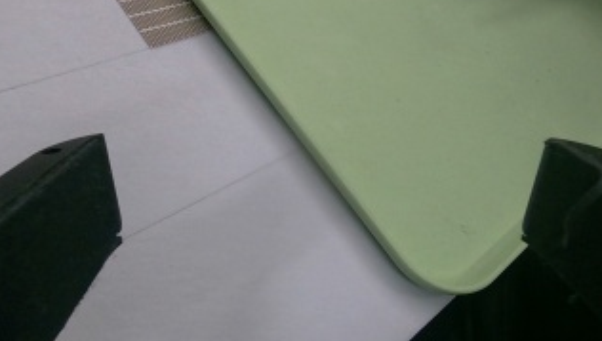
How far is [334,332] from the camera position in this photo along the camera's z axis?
177 millimetres

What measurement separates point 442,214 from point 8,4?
25.2 cm

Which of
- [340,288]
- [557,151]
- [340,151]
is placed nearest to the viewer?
[557,151]

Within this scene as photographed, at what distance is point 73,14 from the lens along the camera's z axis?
0.725 ft

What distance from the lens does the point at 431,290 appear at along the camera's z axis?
20.2 cm

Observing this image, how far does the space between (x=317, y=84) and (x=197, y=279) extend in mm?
131

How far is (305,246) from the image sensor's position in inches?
7.62

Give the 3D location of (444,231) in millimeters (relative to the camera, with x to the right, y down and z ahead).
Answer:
(76, 32, 219)

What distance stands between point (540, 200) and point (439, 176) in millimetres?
154

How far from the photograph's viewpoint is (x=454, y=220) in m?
0.22

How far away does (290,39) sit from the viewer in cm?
25.6

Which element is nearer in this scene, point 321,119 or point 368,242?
point 368,242

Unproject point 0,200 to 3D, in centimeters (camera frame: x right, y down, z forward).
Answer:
(-4.4, 0.5, 6.0)

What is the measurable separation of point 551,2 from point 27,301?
0.44 m

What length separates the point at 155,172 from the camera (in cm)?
19.0

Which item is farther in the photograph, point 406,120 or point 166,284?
point 406,120

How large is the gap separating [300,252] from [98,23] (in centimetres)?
16.3

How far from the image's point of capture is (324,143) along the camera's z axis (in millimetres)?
224

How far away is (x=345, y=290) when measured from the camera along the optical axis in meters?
0.19

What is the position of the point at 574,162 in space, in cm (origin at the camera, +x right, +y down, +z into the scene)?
(5.0, -0.1, 7.6)

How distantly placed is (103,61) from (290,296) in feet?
0.49

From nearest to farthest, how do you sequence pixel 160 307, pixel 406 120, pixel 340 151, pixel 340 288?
pixel 160 307 → pixel 340 288 → pixel 340 151 → pixel 406 120

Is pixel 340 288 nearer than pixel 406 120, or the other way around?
pixel 340 288
